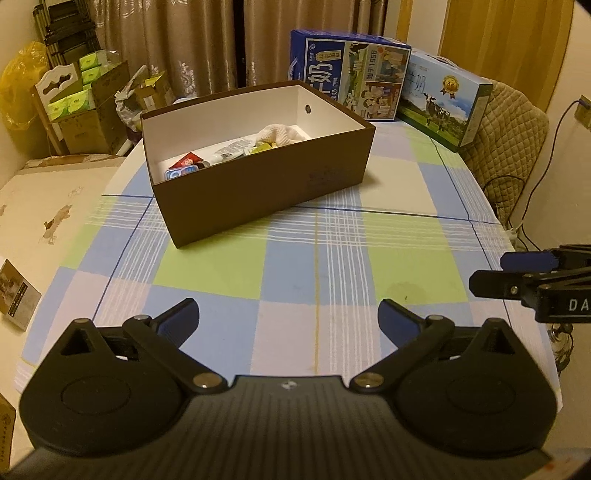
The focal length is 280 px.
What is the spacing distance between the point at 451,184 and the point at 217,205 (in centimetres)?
47.1

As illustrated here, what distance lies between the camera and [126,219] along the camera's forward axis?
1.343 feet

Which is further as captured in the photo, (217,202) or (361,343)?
(217,202)

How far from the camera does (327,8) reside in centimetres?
114.3

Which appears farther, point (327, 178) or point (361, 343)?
point (327, 178)

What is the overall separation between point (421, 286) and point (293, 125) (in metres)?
0.457

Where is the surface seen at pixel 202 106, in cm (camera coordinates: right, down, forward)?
(-16.8, -24.7, 47.4)

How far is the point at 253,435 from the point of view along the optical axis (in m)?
0.043

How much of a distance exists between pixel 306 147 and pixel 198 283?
23.1 centimetres

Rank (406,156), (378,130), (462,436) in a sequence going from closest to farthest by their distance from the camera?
(462,436), (406,156), (378,130)

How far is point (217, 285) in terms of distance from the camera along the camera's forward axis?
339 mm

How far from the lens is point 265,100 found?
1.750 feet

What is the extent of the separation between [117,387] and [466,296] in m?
0.416

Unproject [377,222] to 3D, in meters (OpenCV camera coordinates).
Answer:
(0.142, -0.019, 0.427)

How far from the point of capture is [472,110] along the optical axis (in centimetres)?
49.9

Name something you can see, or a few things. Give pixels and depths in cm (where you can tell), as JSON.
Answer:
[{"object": "small blue-rimmed tin", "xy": [181, 172]}, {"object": "checked tablecloth", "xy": [296, 266], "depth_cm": 36.6}, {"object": "small box", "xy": [17, 295]}, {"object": "brown open box", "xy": [266, 185], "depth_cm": 37.7}, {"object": "yellow bag", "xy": [19, 85]}, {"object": "tube", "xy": [231, 150], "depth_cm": 51.9}]

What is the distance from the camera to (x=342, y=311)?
0.322m

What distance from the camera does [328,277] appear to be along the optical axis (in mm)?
355
